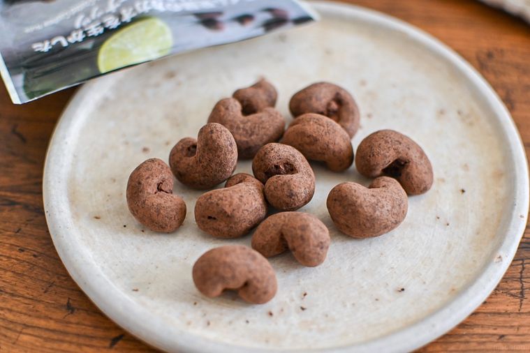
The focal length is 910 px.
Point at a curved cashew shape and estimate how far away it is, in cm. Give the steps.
Position in the image: (235, 273)
Edges: (193, 265), (276, 282)
Size in pixels = sqrt((276 - 193)**2 + (282 - 265)**2) = 85 px
Physical size ~ 2.6 cm
Depth = focal length * physical size / size in pixels = 910 * 2.6 / 85 = 27.8 cm
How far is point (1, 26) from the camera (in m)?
0.336
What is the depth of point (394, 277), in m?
0.296
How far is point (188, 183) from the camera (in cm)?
31.7
